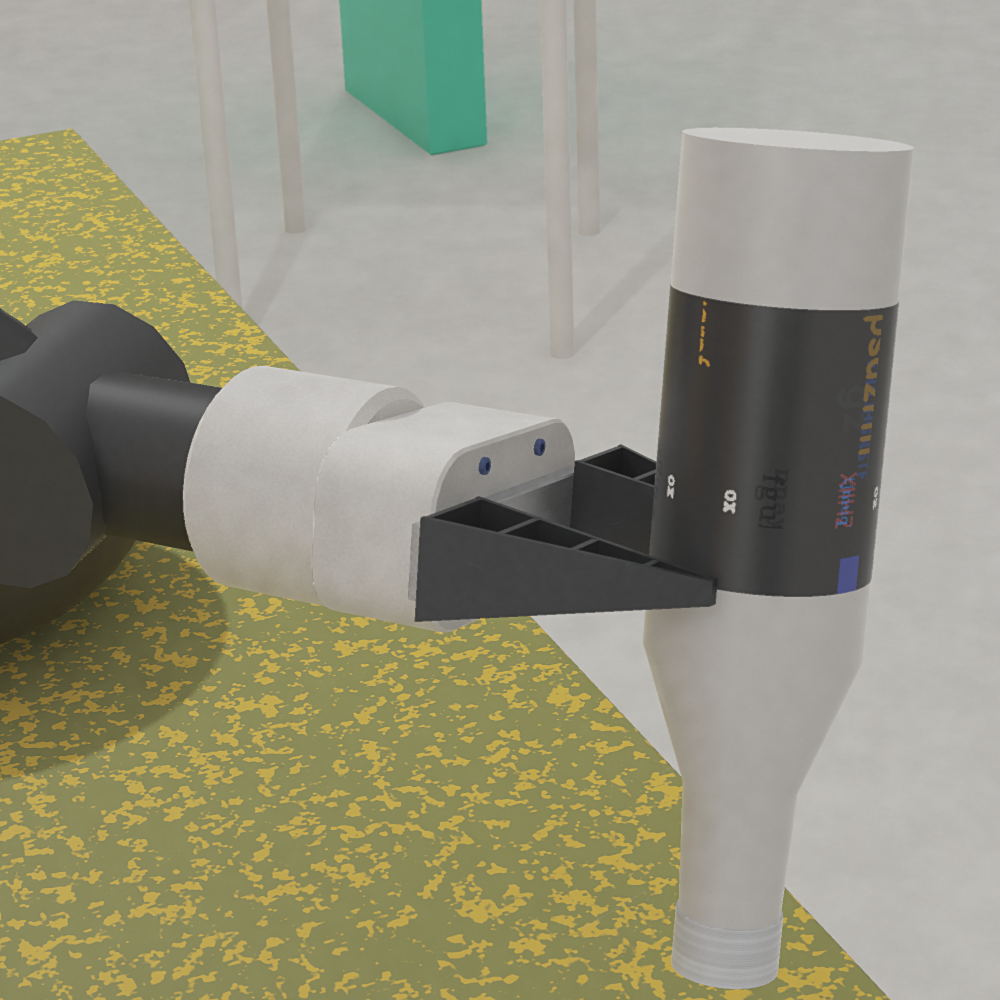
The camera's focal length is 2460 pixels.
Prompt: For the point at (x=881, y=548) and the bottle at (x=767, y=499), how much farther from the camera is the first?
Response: Something like 1.73 meters.

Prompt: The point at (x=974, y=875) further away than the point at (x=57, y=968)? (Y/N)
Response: Y

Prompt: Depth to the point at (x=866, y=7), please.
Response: The point at (x=866, y=7) sits about 3.97 meters away.

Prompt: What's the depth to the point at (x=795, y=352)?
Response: Approximately 0.62 meters.

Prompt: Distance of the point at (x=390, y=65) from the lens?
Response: The camera is 3.47 meters from the point at (x=390, y=65).

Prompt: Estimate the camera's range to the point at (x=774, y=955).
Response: Maybe 0.68 meters.

